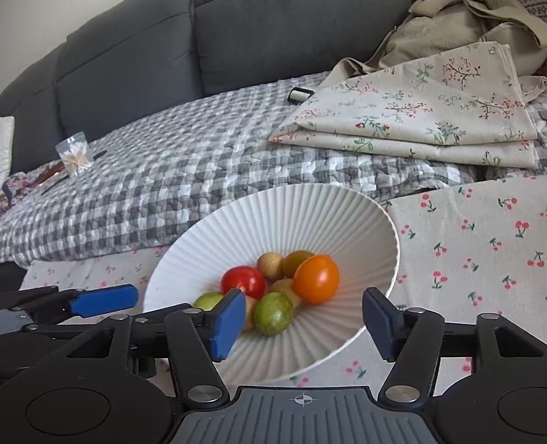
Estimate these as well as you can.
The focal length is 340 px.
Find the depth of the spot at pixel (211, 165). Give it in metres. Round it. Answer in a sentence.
I'd say 0.43 m.

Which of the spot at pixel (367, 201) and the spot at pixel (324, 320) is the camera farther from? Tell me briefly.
The spot at pixel (367, 201).

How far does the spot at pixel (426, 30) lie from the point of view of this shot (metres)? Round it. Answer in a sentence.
That's 0.47 m.

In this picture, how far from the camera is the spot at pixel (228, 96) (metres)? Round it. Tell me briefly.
About 0.75 m from the camera.

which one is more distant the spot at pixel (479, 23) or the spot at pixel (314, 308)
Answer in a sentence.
It would be the spot at pixel (479, 23).

